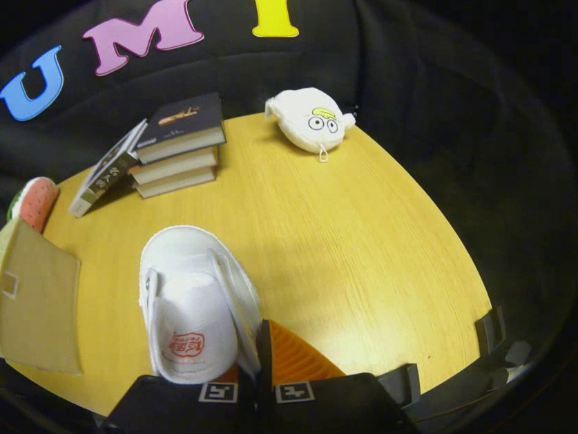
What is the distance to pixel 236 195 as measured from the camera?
1.281 feet

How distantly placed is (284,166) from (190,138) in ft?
0.62

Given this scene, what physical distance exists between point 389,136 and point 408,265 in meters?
0.77

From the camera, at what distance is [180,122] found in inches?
14.52

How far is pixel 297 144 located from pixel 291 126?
0.04m

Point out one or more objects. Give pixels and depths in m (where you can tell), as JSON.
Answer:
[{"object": "white plush pouch", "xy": [310, 121], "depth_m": 0.406}, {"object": "red-and-green plush", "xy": [36, 201]}, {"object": "white shoe", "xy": [193, 302], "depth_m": 0.121}, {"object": "pale yellow storage box", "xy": [30, 302]}]

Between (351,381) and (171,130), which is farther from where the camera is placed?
(171,130)

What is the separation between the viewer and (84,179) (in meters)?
0.49

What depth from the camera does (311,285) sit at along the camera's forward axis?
0.27m

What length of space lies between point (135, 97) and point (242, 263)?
0.68 meters

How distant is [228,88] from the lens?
615mm

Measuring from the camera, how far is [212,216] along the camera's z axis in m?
0.36

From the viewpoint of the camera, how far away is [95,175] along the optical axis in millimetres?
344

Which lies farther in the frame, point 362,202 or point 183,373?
point 362,202

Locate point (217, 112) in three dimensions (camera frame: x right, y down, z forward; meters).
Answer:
(-0.131, -0.237, 0.383)

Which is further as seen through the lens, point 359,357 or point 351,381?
point 359,357

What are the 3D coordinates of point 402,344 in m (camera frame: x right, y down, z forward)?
(0.146, 0.170, 0.208)

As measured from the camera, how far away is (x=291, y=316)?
24.6 centimetres
